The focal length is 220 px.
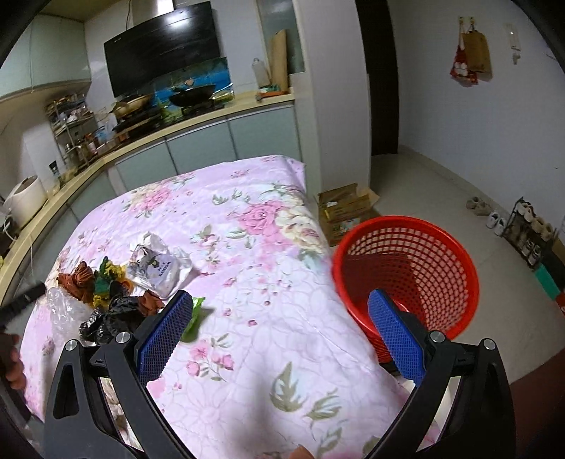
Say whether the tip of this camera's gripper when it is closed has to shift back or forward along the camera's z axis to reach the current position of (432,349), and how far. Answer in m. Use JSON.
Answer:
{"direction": "back", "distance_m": 0.073}

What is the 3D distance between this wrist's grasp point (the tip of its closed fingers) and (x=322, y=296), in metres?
0.088

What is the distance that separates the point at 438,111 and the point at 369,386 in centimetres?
219.7

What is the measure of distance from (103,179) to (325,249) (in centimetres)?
131.2

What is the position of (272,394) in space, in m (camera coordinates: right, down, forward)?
(-0.007, 0.134, 0.142)

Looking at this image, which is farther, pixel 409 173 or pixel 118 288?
pixel 409 173

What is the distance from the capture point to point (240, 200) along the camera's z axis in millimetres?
378

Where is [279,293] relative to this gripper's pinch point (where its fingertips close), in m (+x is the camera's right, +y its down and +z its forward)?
(-0.002, 0.027, 0.089)

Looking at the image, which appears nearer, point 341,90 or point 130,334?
point 130,334

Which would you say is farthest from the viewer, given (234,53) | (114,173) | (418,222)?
(234,53)

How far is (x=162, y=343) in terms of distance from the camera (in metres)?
0.072

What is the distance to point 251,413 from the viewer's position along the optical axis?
0.129m

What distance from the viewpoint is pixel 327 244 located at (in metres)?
0.295

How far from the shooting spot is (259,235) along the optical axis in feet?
0.968

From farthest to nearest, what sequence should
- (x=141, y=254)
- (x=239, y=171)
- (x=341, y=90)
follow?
(x=341, y=90) > (x=239, y=171) > (x=141, y=254)

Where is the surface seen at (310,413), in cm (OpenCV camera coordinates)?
(2.3, 14.1, 12.4)

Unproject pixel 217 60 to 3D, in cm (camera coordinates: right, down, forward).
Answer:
(-46.9, -128.0, 119.8)

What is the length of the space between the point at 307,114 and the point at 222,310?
1.034m

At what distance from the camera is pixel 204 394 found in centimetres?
14.3

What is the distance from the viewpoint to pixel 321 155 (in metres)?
1.031

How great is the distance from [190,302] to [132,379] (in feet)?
0.202

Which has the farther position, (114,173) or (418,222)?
(114,173)

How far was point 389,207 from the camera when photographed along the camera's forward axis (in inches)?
54.58

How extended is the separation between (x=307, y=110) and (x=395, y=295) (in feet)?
3.052

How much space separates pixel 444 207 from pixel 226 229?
163.0cm

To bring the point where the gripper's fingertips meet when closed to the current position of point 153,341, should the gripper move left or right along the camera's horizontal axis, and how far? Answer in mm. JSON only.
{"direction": "left", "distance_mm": 50}

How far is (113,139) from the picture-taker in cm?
114.3
